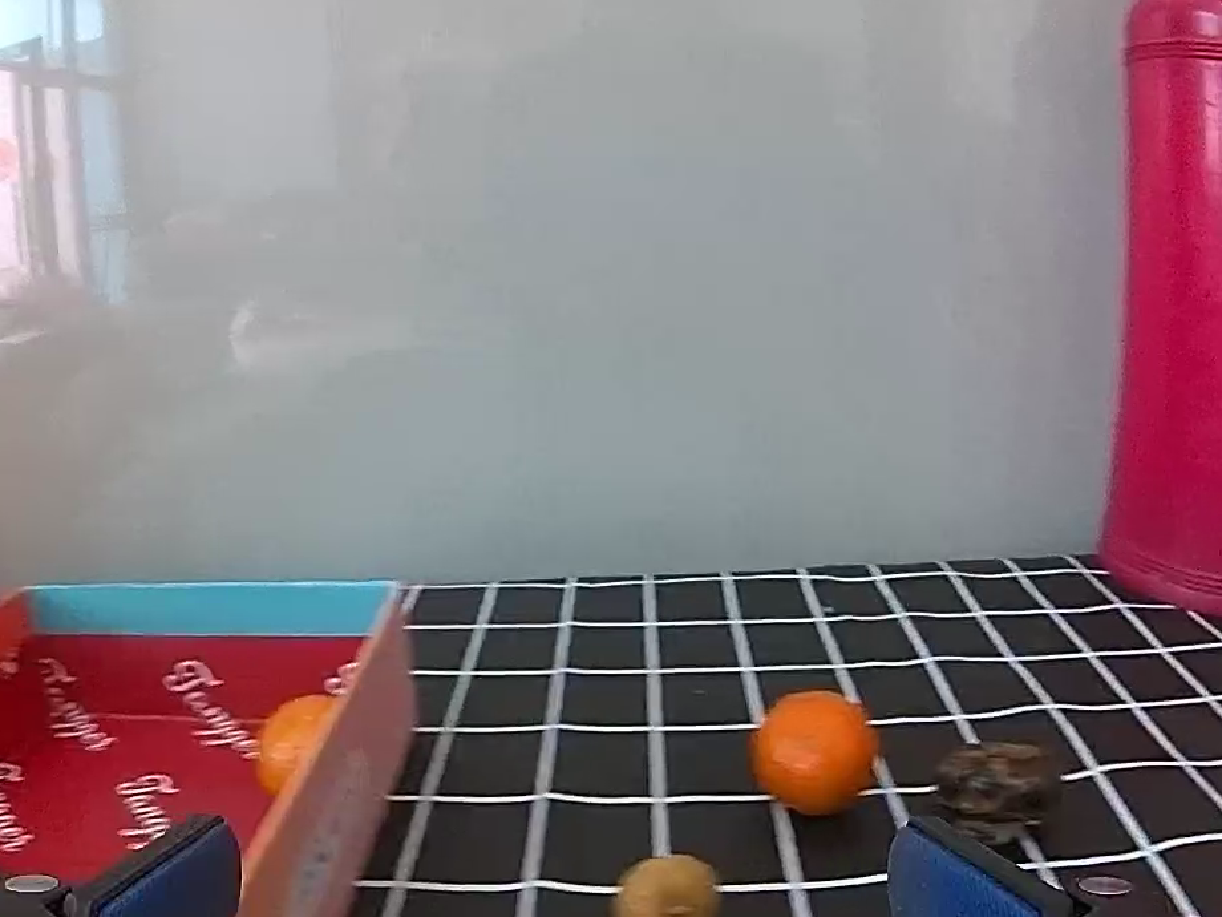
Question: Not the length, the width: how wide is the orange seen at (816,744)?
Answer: 0.040 m

